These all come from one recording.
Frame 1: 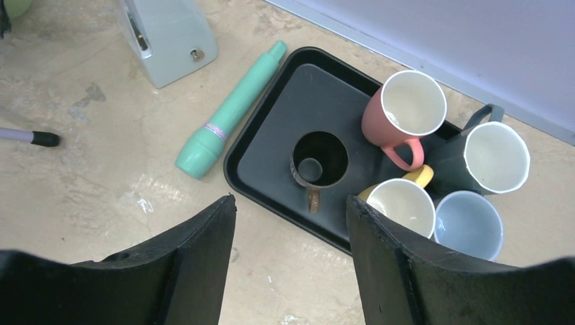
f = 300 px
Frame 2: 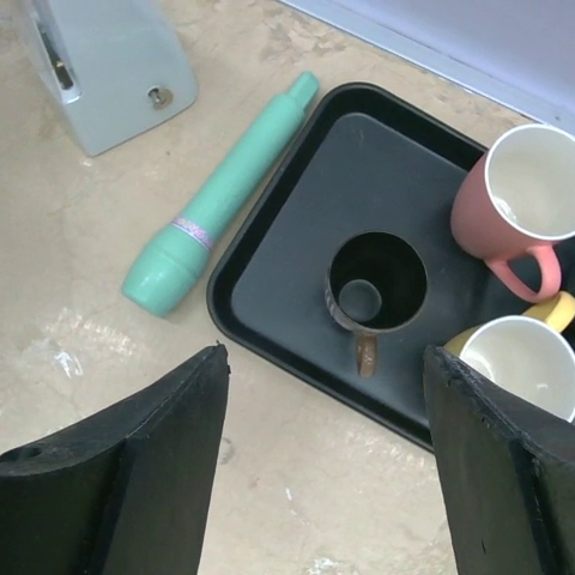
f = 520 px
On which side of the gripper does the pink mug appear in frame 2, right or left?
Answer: right
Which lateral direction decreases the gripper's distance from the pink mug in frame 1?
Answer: right
